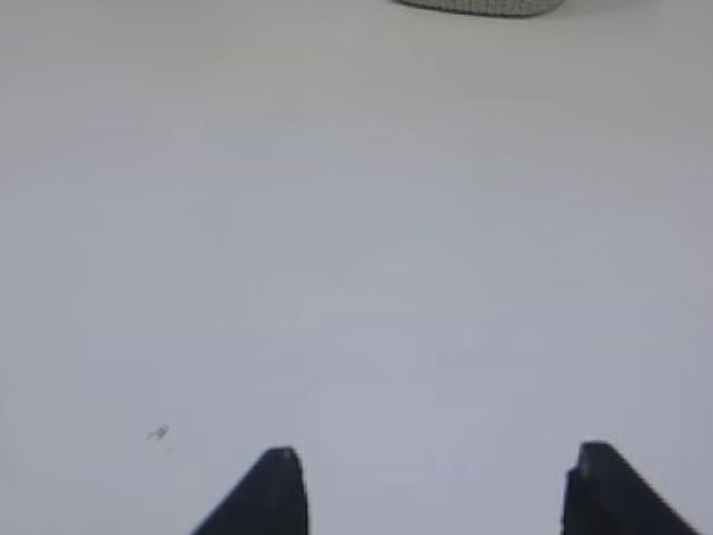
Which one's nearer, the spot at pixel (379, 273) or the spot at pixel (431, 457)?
spot at pixel (431, 457)

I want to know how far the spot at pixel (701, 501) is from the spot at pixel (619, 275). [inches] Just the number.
4.6

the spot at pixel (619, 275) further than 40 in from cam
No

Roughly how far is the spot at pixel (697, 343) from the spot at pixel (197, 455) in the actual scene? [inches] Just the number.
8.8

